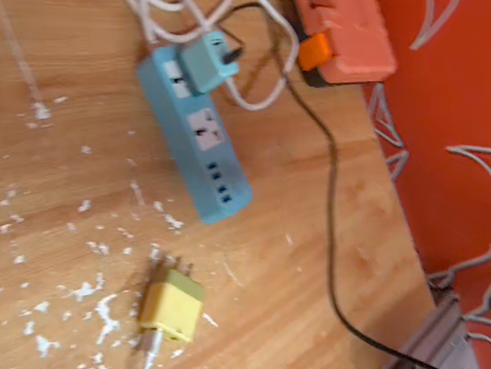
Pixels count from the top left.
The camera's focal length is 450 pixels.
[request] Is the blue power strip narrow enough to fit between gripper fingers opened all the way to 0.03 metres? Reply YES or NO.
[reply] NO.
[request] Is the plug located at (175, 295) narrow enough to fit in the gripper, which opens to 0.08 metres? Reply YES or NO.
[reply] YES.
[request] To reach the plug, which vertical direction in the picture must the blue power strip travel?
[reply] down
